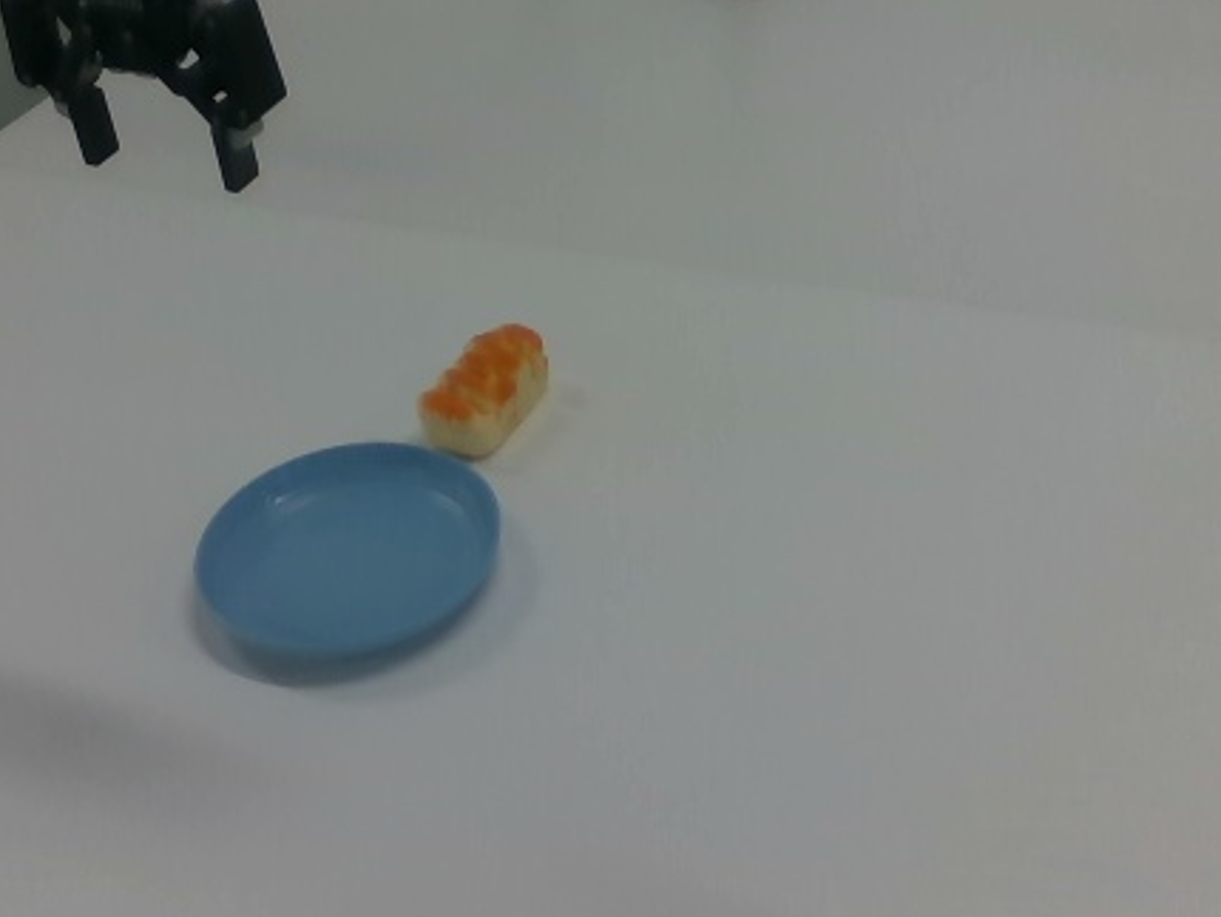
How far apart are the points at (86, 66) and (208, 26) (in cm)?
9.6
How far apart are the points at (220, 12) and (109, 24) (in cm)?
6.9
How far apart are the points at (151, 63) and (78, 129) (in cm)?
8.5
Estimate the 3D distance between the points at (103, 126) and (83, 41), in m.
0.075
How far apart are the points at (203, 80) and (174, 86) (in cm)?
1.4
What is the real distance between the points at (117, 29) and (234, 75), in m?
0.062
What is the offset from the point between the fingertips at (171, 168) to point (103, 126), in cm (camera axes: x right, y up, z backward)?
-3.8, 2.4, -1.3
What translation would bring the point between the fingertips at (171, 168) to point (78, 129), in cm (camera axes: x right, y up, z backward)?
-4.8, 2.1, 0.0
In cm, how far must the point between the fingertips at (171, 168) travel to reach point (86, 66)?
6.7
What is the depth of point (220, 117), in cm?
83.3
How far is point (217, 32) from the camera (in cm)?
80.2
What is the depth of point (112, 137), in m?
0.912
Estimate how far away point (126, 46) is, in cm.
82.6
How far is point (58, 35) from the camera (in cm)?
88.7
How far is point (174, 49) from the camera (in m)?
0.827
